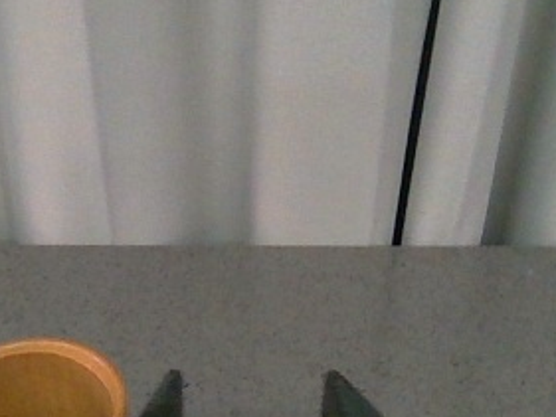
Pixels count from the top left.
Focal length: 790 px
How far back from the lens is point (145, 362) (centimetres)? 51.4
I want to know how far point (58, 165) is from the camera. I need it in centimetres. 59.7
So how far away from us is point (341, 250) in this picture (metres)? 0.656
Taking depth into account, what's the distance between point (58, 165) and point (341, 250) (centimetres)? 23.8
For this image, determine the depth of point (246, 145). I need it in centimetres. 62.8
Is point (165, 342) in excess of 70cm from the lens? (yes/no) no
